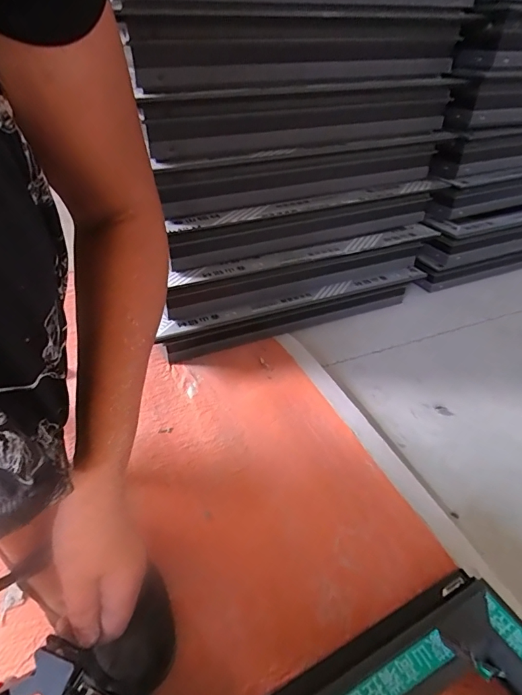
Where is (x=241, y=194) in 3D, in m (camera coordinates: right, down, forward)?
(-0.029, -0.232, 0.625)

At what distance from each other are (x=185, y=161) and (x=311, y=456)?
43.7cm

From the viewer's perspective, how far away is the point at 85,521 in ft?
0.951

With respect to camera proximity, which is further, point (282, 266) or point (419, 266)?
point (419, 266)

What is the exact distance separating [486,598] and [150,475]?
36.8 cm

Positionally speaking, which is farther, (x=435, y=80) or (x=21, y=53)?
(x=435, y=80)

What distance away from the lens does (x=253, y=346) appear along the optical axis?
73.4 centimetres

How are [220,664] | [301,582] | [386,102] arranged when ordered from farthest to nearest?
1. [386,102]
2. [301,582]
3. [220,664]

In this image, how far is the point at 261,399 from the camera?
62.5cm

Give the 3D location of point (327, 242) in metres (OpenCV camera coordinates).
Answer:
(0.116, -0.183, 0.721)

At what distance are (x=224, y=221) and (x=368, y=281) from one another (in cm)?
33.3

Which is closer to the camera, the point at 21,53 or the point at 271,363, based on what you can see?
the point at 21,53

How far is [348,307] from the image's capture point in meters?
0.813

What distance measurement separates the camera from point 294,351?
0.721 m

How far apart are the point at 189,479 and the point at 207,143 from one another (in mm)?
454

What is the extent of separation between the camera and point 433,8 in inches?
22.72

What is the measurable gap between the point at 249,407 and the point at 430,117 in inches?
22.39

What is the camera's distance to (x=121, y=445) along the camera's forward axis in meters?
0.302

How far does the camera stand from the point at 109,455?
296 millimetres

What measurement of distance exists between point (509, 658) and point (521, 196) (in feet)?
2.810

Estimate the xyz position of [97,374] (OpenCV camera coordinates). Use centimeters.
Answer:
(-12.3, 2.1, 30.5)

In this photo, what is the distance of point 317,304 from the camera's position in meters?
0.740

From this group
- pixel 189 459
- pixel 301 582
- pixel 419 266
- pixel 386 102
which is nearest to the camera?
pixel 301 582
